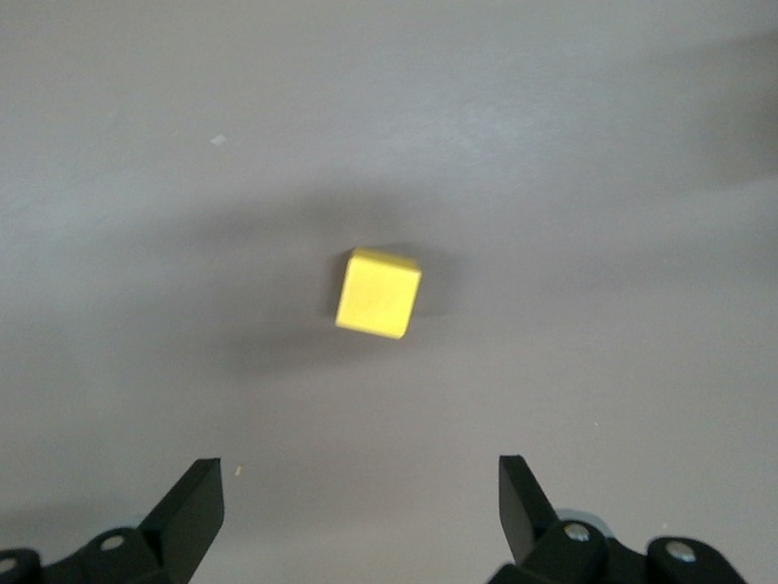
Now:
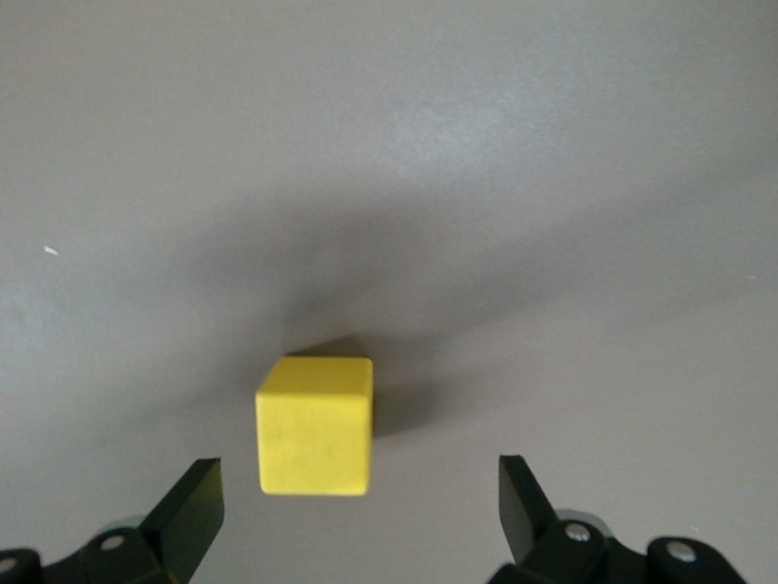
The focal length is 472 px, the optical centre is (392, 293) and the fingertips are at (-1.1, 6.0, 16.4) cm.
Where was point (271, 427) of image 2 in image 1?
[356, 280]
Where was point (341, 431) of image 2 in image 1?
[399, 291]
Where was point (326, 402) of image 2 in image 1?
[395, 270]
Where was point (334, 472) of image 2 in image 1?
[388, 317]
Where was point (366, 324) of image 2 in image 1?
[419, 237]
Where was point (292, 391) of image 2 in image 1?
[375, 259]
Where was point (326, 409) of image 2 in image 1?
[394, 275]
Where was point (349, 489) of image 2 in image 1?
[393, 332]
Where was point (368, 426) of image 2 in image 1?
[415, 293]
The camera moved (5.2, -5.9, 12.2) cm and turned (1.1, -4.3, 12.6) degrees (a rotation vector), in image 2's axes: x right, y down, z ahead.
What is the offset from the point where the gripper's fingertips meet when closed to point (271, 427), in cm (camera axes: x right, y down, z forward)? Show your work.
Match in image 1: (356, 280)
Lens distortion: small
Without the rotation = (356, 280) rotated by (-1.1, 4.3, -12.6) degrees = (390, 293)
Parallax in y = 293 - 427 = -134 px
Pixels from centre = 293 - 293 = 0 px
Depth = (focal length * move down - pixels from centre * move ahead) / parallax = (472 * (-5.9) - 0 * 12.2) / (-134) = (-2784.8 - 0) / (-134) = -2784.8 / (-134) = 20.8 cm
Right of the camera = (x - centre x) * depth / focal length = (271 - 392) * 20.8 / 472 = -5.3 cm
Down from the camera = (y - centre y) * depth / focal length = (427 - 293) * 20.8 / 472 = 5.9 cm
From the fingertips = (right, down, depth) - fingertips = (-5.3, 5.9, 20.8) - (-1.1, 6.0, 16.4) = (-4.2, -0.1, 4.4) cm
Would the fingertips close on that exact spot? no
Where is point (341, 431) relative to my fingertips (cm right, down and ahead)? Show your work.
Match in image 1: (399, 291)
Lens distortion: small
Without the rotation = (399, 291) rotated by (-1.1, 4.3, -12.6) degrees = (435, 295)
Parallax in y = 295 - 431 = -136 px
Pixels from centre = 295 - 293 = 2 px
Depth = (focal length * move down - pixels from centre * move ahead) / parallax = (472 * (-5.9) - 2 * 12.2) / (-136) = (-2784.8 - 24.4) / (-136) = -2809.2 / (-136) = 20.7 cm
Right of the camera = (x - centre x) * depth / focal length = (341 - 392) * 20.7 / 472 = -2.2 cm
Down from the camera = (y - centre y) * depth / focal length = (431 - 293) * 20.7 / 472 = 6.1 cm
From the fingertips = (right, down, depth) - fingertips = (-2.2, 6.1, 20.7) - (-1.1, 6.0, 16.4) = (-1.1, 0.1, 4.3) cm
Would the fingertips close on that exact spot? no
